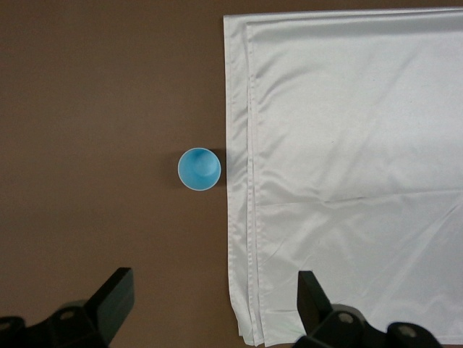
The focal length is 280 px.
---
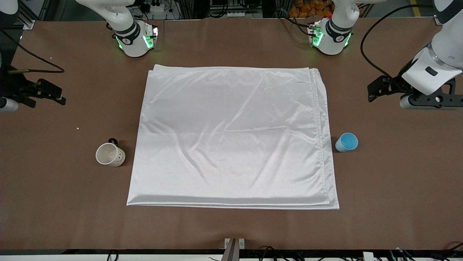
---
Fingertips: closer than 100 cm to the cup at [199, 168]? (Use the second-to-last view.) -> yes
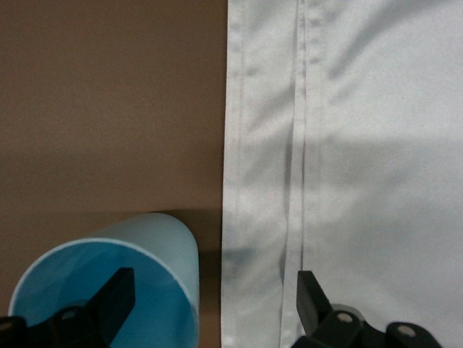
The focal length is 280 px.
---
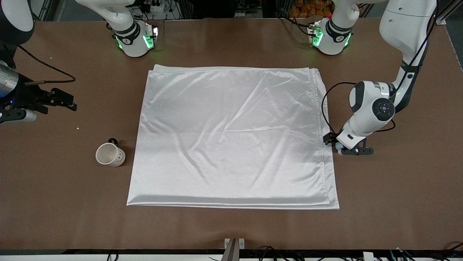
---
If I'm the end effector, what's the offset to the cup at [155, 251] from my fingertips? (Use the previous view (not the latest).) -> 2.3 cm to the left, 3.5 cm up and 4.4 cm back
